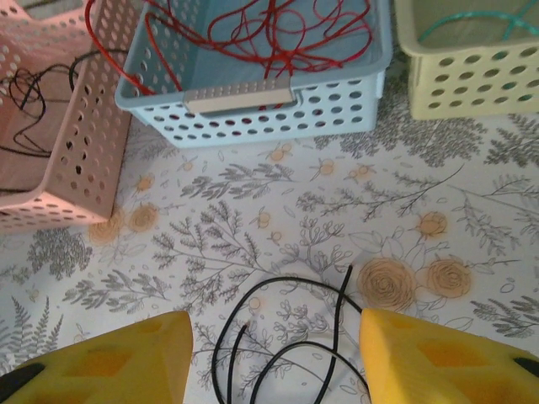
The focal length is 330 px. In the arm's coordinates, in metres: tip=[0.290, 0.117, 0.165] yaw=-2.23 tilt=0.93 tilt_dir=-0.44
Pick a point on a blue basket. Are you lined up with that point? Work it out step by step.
Blue basket: pixel (333, 101)
Spot straight below the gripper: (336, 348)
Gap right in the image ≈ 0.021 m
Gap up in the image ≈ 0.163 m
Image right, in the arm's axes = (cos(yaw), sin(yaw)) = (cos(-2.23), sin(-2.23)) = (-0.612, -0.790)
Image up, in the arm's axes = (-sin(yaw), cos(yaw)) = (0.790, -0.612)
Move = gap right * image right + gap up * image up = 0.021 * (-0.612, -0.790) + 0.163 * (0.790, -0.612) = (0.116, -0.116) m
Goal = tip + move = (0.290, 0.117) + (0.116, -0.116) = (0.406, 0.001) m
Length of the move = sqrt(0.116^2 + (-0.116)^2) = 0.164 m
Lined up (within 0.02 m)? 0.164 >= 0.02, so no
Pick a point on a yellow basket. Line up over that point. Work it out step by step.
Yellow basket: pixel (466, 71)
Spot straight below the gripper: (336, 348)
Gap right in the image ≈ 0.109 m
Gap up in the image ≈ 0.160 m
Image right, in the arm's axes = (cos(yaw), sin(yaw)) = (cos(-2.23), sin(-2.23)) = (-0.612, -0.790)
Image up, in the arm's axes = (-sin(yaw), cos(yaw)) = (0.790, -0.612)
Move = gap right * image right + gap up * image up = 0.109 * (-0.612, -0.790) + 0.160 * (0.790, -0.612) = (0.060, -0.184) m
Goal = tip + move = (0.290, 0.117) + (0.060, -0.184) = (0.350, -0.067) m
Length of the move = sqrt(0.060^2 + (-0.184)^2) = 0.194 m
Lined up to begin with (within 0.02 m)? 0.194 >= 0.02, so no
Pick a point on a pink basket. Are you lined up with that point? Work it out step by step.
Pink basket: pixel (73, 184)
Spot straight below the gripper: (336, 348)
Gap right in the image ≈ -0.199 m
Gap up in the image ≈ 0.128 m
Image right, in the arm's axes = (cos(yaw), sin(yaw)) = (cos(-2.23), sin(-2.23)) = (-0.612, -0.790)
Image up, in the arm's axes = (-sin(yaw), cos(yaw)) = (0.790, -0.612)
Move = gap right * image right + gap up * image up = -0.199 * (-0.612, -0.790) + 0.128 * (0.790, -0.612) = (0.223, 0.079) m
Goal = tip + move = (0.290, 0.117) + (0.223, 0.079) = (0.513, 0.196) m
Length of the move = sqrt(0.223^2 + 0.079^2) = 0.237 m
Lined up (within 0.02 m)? 0.237 >= 0.02, so no
